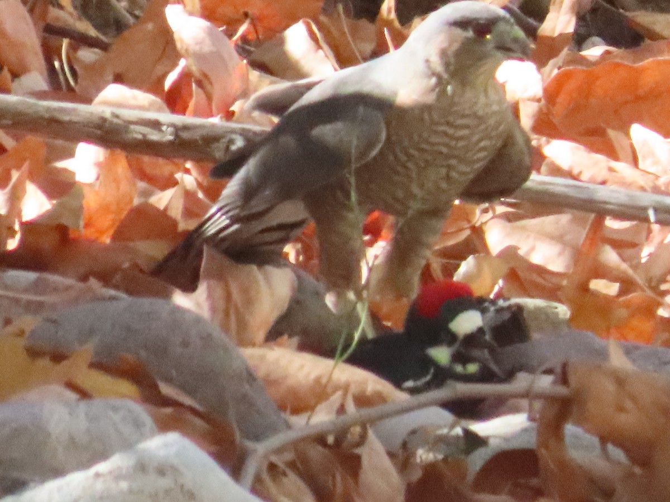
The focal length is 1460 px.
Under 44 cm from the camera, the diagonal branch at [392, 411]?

no

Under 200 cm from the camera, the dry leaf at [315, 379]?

yes

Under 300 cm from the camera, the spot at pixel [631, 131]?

yes

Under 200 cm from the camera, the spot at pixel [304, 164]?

yes

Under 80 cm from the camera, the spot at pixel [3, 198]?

no

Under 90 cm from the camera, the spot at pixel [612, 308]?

no

